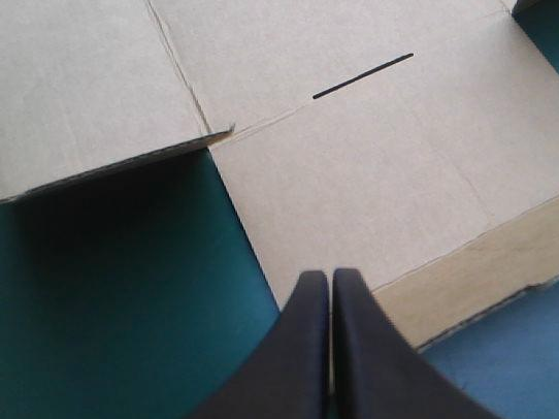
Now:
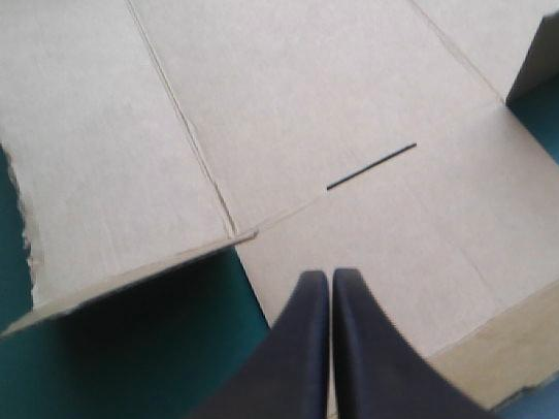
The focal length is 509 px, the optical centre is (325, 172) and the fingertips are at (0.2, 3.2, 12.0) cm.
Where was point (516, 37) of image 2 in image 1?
out of view
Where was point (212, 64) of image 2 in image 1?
out of view
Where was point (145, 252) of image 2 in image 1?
[112, 153]
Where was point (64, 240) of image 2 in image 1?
[21, 139]
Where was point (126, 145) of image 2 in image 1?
[93, 41]
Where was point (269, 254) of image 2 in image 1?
[249, 163]
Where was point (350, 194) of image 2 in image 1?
[338, 104]
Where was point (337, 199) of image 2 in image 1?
[324, 108]
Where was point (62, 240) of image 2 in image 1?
[19, 138]
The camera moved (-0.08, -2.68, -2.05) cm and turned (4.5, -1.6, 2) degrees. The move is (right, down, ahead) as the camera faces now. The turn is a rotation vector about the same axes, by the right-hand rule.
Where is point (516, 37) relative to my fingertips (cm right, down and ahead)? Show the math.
Same point in image 1: out of view, so can't triangulate
Depth ≈ 32.3 cm
Right of the camera = (x − centre x) × depth / focal length = (516 − 325) × 32.3 / 509 = 12.1 cm
Down from the camera = (y − centre y) × depth / focal length = (37 − 172) × 32.3 / 509 = -8.6 cm
From the fingertips = (right, down, depth) − fingertips = (12.1, -8.6, 32.3) − (0.2, 3.2, 12.0) = (11.9, -11.8, 20.3) cm
Would the fingertips close on that exact spot? no
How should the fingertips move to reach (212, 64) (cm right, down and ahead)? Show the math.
Same point in image 1: out of view, so can't triangulate
Depth ≈ 32.3 cm
Right of the camera = (x − centre x) × depth / focal length = (212 − 325) × 32.3 / 509 = -7.2 cm
Down from the camera = (y − centre y) × depth / focal length = (64 − 172) × 32.3 / 509 = -6.9 cm
From the fingertips = (right, down, depth) − fingertips = (-7.2, -6.9, 32.3) − (0.2, 3.2, 12.0) = (-7.4, -10.1, 20.3) cm
Would the fingertips close on that exact spot? no
